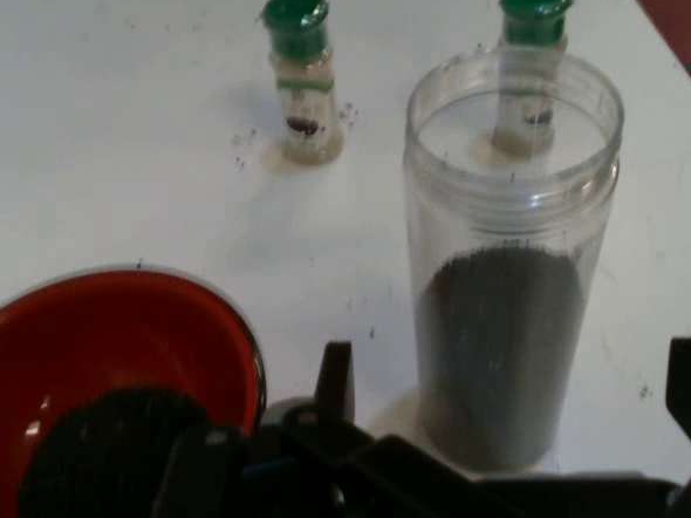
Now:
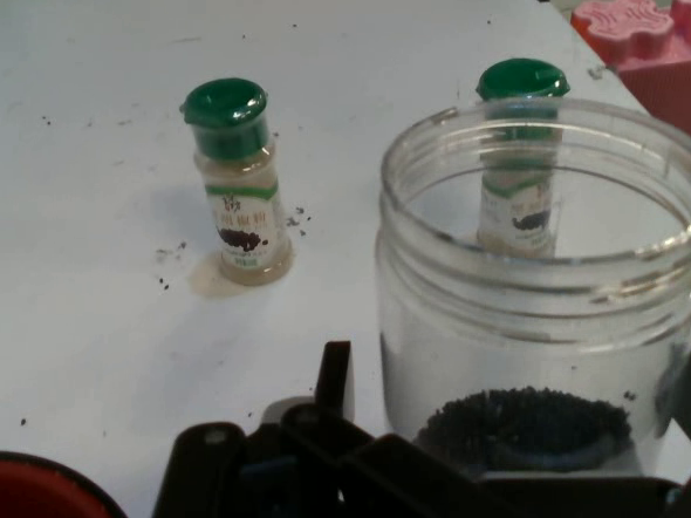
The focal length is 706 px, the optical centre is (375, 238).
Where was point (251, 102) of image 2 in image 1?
[316, 11]
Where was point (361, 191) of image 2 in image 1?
[400, 90]
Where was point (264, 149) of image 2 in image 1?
[324, 50]
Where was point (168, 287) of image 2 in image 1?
[243, 165]
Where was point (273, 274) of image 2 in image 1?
[328, 156]
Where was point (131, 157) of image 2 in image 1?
[205, 57]
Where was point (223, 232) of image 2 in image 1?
[289, 119]
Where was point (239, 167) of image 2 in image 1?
[304, 65]
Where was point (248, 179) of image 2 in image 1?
[311, 76]
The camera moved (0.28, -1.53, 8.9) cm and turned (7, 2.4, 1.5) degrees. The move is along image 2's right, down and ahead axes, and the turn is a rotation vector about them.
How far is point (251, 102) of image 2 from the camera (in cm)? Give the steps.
In image 1: (316, 11)
Lens distortion: small
With the camera's turn undone = (316, 11) rotated by (-7, -2.4, -1.5) degrees = (284, 104)
Parallax in x = 284 - 251 = 33 px
Pixels from centre = 284 - 375 = -91 px
Depth = (focal length * move right - pixels from centre * move ahead) / parallax = (706 * 0.28 - (-91) * 8.9) / 33 = (197.68 - (-809.9)) / 33 = 1007.58 / 33 = 30.5 cm
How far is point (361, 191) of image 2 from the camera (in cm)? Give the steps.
In image 1: (400, 90)
Lens distortion: small
With the camera's turn undone = (400, 90) rotated by (-7, -2.4, -1.5) degrees = (368, 178)
Parallax in y = 178 - 191 = -13 px
Pixels from centre = 178 - 238 = -60 px
Depth = (focal length * move down - pixels from centre * move ahead) / parallax = (706 * (-1.53) - (-60) * 8.9) / (-13) = (-1080.18 - (-534)) / (-13) = -546.18 / (-13) = 42.0 cm
